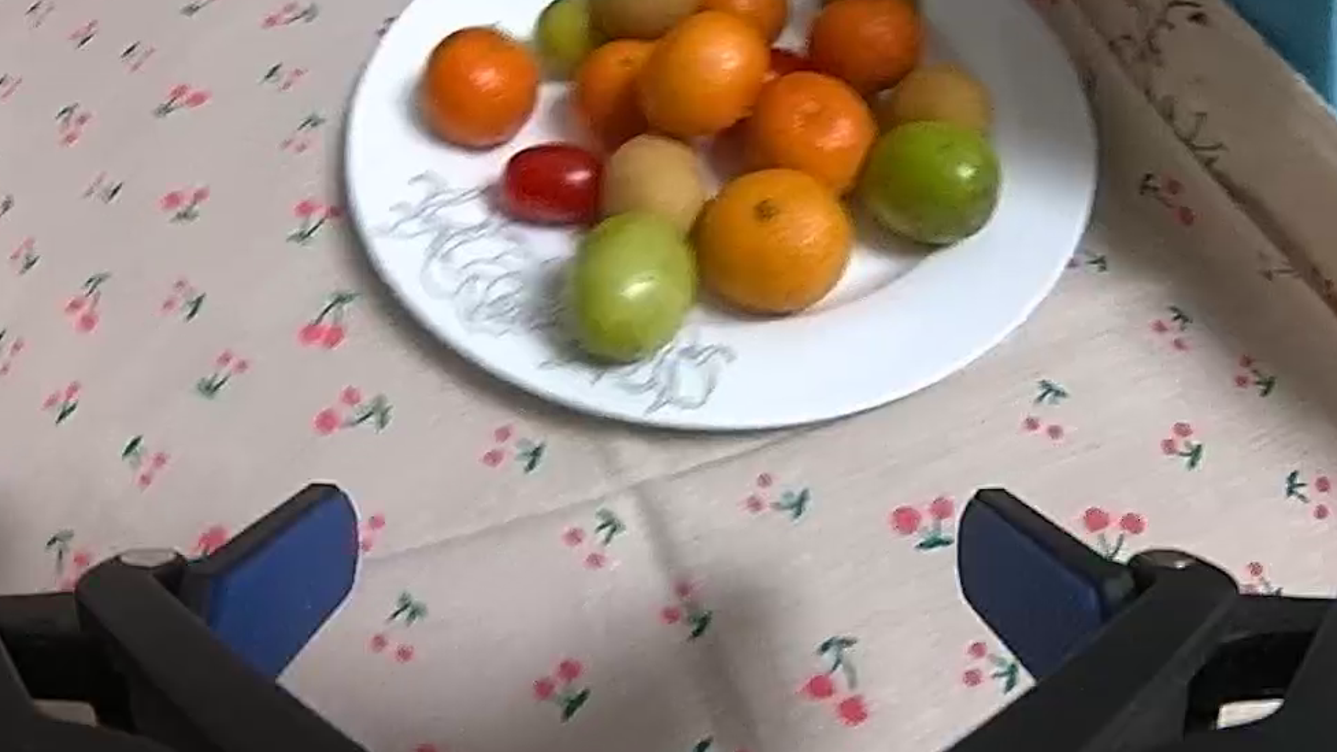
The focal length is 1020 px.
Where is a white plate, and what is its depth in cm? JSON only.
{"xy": [996, 326], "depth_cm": 22.4}
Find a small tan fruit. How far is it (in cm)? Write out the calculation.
Position in the image: (655, 180)
Opposite edges: (604, 171), (711, 193)
Size in the image = sqrt((711 - 604)^2 + (193 - 171)^2) = 109 px
Real size ≈ 2.6 cm
Distance = focal length * real size / size in the image = 1020 * 2.6 / 109 = 24.3 cm
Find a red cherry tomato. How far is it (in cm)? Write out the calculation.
Position in the image: (552, 184)
Opposite edges: (499, 184), (602, 184)
Size in the image = 602 - 499 = 103 px
Real size ≈ 2.6 cm
Distance = focal length * real size / size in the image = 1020 * 2.6 / 103 = 25.7 cm
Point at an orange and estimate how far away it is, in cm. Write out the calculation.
Position in the image: (771, 239)
Opposite edges: (693, 243), (854, 243)
Size in the image = 854 - 693 = 161 px
Real size ≈ 3.6 cm
Distance = focal length * real size / size in the image = 1020 * 3.6 / 161 = 22.8 cm
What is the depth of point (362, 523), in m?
0.216
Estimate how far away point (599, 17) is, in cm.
27.0
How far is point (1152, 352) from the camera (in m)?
0.231
